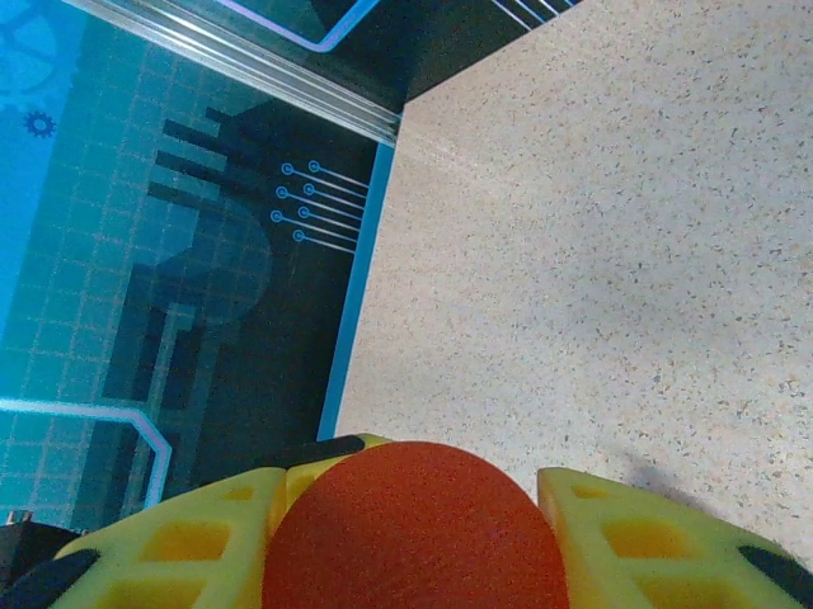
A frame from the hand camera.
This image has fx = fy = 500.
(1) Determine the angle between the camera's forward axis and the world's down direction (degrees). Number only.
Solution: 59
